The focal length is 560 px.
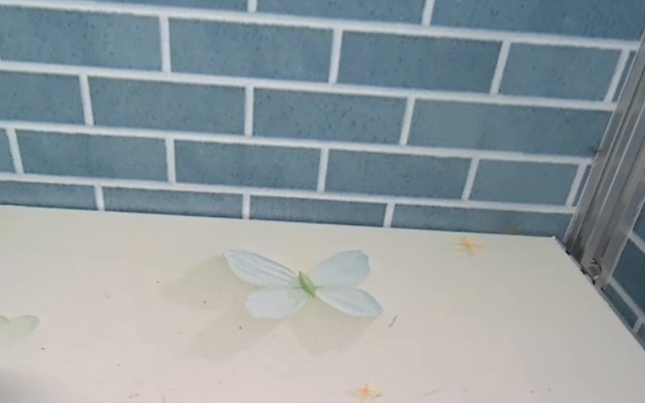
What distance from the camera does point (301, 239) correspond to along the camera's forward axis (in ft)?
1.491

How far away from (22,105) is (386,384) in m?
0.341

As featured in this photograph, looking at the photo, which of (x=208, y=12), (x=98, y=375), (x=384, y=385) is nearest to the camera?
(x=98, y=375)

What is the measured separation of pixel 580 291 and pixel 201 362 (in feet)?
0.954

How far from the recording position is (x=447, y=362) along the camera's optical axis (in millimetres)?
338

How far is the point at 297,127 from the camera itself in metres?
0.466

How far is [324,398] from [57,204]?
11.85 inches

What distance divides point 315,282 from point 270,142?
122mm

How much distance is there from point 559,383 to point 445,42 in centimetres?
24.3

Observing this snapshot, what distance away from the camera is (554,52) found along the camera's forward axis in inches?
18.61

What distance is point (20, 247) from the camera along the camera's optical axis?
39.3 centimetres

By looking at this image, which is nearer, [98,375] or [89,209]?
[98,375]

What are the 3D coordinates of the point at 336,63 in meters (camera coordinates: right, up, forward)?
(0.008, 0.090, 0.453)

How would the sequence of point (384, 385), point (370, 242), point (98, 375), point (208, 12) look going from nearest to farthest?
point (98, 375) < point (384, 385) < point (208, 12) < point (370, 242)

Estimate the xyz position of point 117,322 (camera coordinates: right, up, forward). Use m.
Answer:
(-0.126, -0.069, 0.328)

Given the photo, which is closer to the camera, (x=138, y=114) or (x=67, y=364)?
(x=67, y=364)

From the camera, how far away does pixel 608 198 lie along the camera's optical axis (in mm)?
502

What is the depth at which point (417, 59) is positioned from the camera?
46.1cm

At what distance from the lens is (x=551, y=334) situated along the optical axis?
380mm

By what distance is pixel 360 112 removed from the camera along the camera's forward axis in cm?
46.8

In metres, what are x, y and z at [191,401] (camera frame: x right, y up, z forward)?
(-0.069, -0.098, 0.277)

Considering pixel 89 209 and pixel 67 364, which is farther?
pixel 89 209

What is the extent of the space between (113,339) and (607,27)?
0.408 meters
